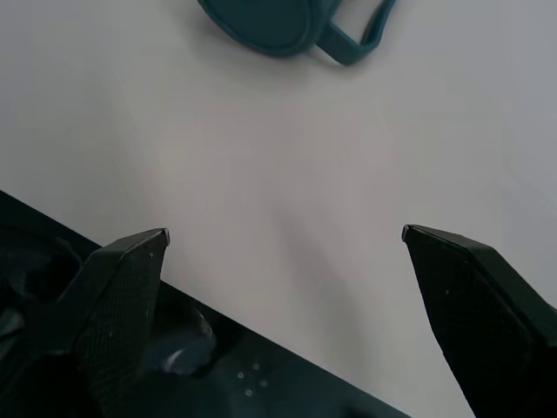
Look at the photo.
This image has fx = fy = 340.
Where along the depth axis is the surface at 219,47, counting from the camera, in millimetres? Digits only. 211
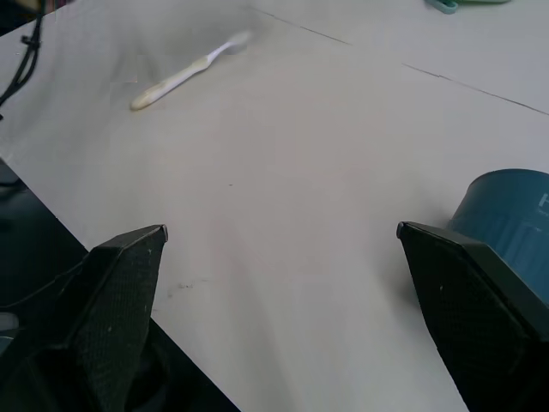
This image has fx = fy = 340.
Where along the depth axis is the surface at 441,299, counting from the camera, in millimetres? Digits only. 79
